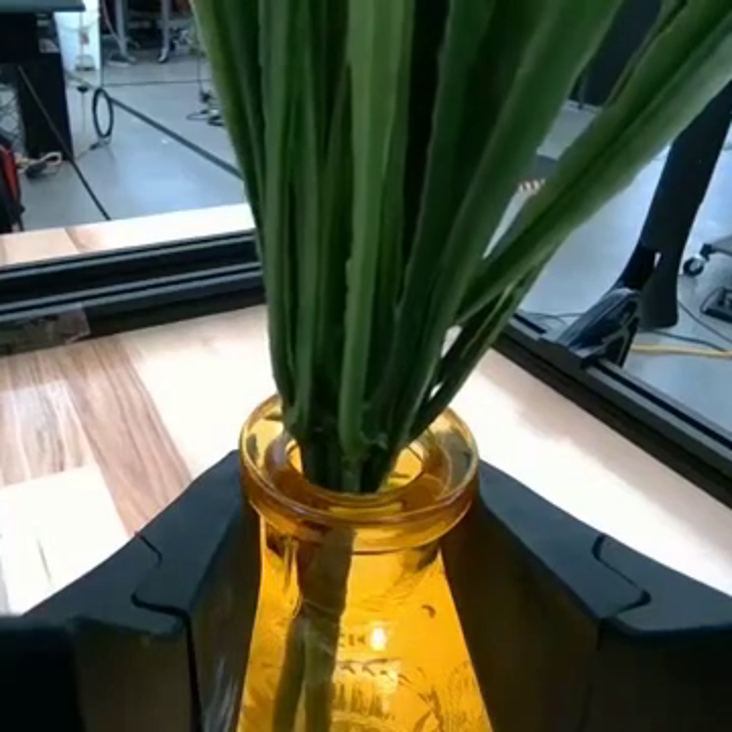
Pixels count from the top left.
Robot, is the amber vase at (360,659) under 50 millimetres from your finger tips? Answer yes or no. yes
